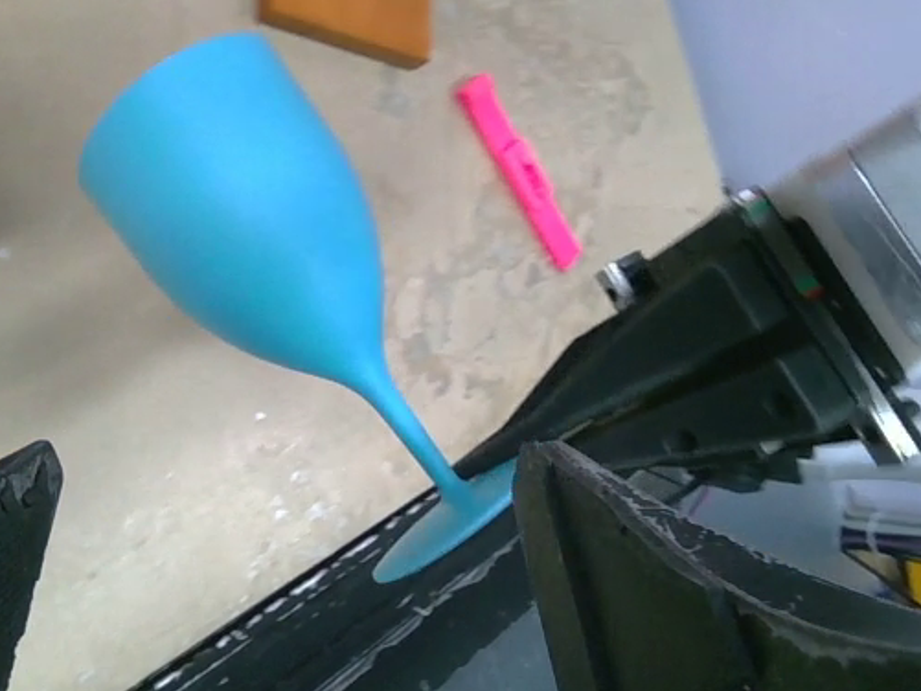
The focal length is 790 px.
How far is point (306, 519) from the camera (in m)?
0.472
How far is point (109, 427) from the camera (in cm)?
41.3
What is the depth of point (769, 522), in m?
0.725
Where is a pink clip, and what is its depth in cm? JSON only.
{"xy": [508, 149], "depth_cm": 57.2}
